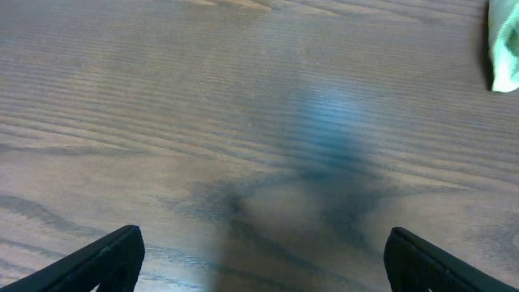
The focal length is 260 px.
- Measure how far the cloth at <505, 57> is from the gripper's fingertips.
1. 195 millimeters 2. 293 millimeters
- 2.
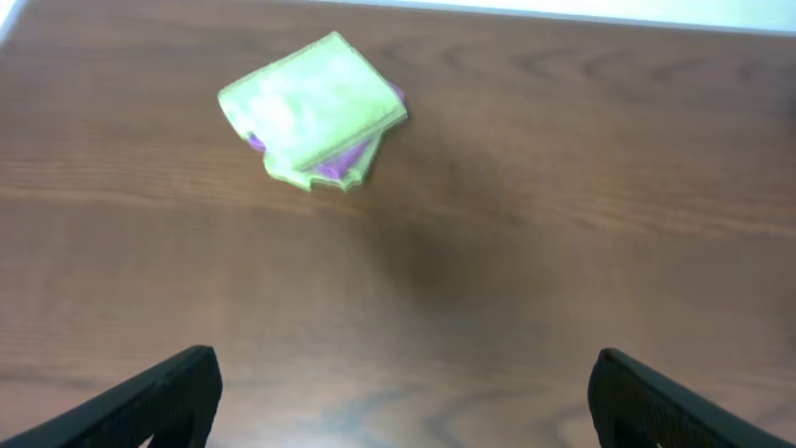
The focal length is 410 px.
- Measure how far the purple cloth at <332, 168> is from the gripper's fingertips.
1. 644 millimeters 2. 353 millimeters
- 2.
